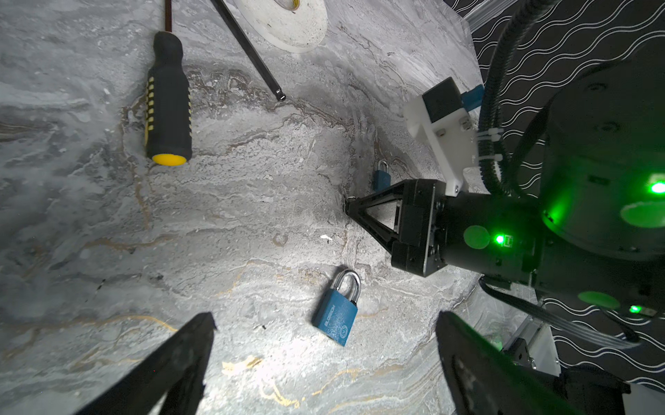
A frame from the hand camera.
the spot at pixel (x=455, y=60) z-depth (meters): 0.540
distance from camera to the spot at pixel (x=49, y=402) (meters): 0.120
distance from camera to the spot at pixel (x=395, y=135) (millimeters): 342
